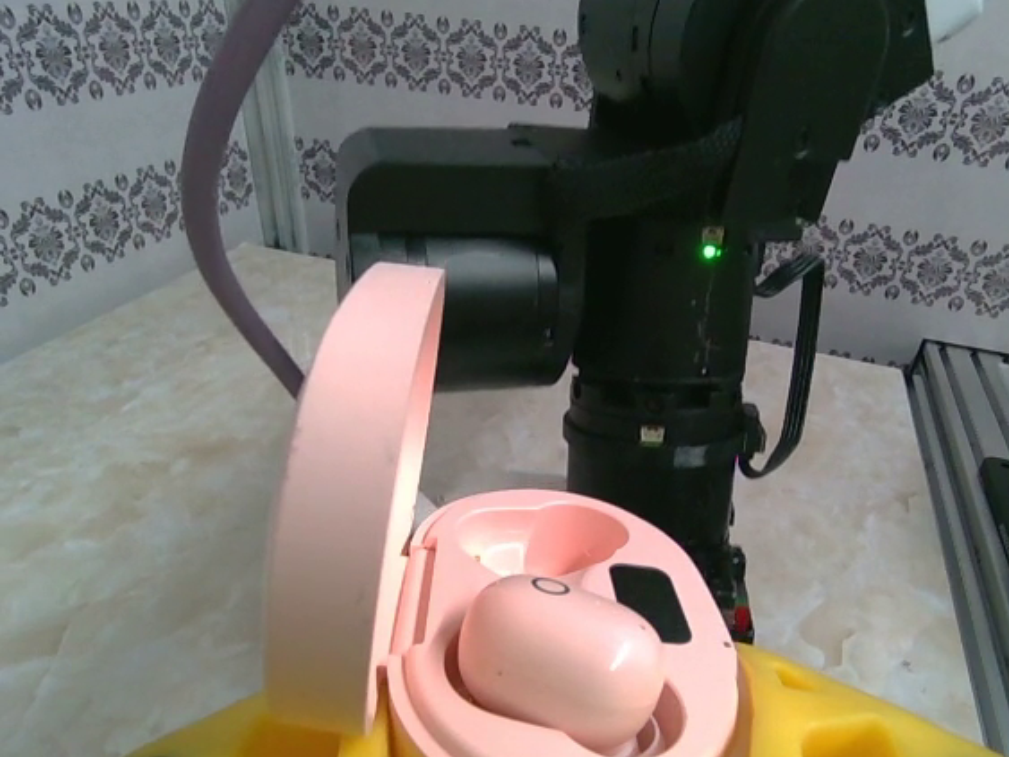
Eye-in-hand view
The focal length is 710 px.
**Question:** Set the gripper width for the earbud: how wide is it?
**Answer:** About 14mm.

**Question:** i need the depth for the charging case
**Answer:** About 62mm.

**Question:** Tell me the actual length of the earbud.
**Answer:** About 21mm.

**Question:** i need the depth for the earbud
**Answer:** About 67mm.

